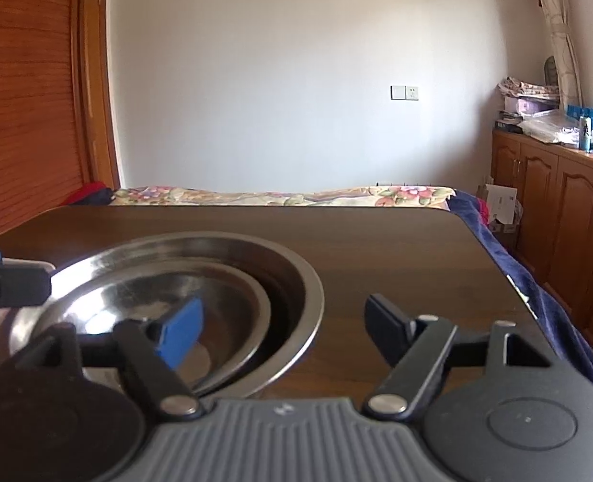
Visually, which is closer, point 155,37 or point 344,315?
point 344,315

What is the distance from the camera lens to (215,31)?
1.844 m

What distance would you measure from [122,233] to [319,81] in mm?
1783

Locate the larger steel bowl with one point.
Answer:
[307, 286]

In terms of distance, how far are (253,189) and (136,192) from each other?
0.896 metres

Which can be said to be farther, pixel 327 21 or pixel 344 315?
pixel 327 21

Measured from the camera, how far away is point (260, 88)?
1.958 meters

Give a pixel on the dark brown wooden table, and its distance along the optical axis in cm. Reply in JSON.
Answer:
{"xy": [379, 248], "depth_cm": 34.6}

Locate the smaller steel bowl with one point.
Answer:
(169,302)

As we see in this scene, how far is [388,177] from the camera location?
81.18 inches

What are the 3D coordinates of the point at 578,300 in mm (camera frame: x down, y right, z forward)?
(247, 1090, 1036)

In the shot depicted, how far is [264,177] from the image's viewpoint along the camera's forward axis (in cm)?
216.5

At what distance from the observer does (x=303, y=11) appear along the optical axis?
1746 mm

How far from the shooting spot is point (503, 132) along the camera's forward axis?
169.4 centimetres

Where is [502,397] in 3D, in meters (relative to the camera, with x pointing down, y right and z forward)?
(0.031, 0.040, 0.055)

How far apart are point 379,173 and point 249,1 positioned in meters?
1.317

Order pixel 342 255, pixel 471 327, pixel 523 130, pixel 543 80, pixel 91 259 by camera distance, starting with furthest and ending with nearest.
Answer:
pixel 543 80
pixel 523 130
pixel 342 255
pixel 471 327
pixel 91 259

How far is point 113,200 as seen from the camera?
130.6 centimetres

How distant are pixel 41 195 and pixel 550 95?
2.398 metres

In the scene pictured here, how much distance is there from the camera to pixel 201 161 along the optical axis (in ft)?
7.150
